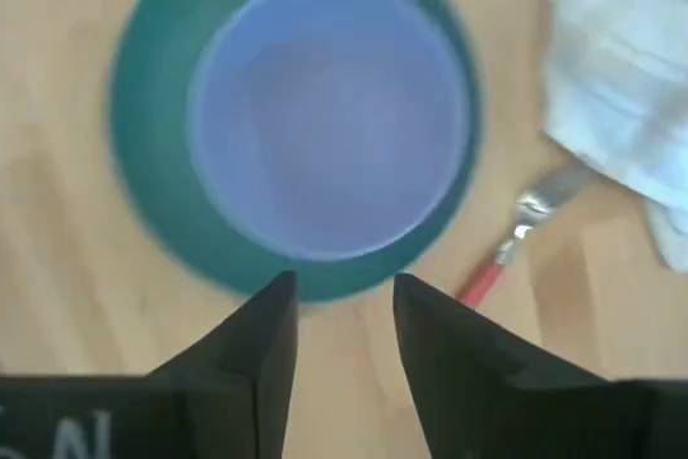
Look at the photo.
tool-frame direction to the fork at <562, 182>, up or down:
Down.
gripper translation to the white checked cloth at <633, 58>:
Right 8.2 in, up 2.6 in, forward 8.1 in.
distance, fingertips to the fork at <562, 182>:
11.5 in.
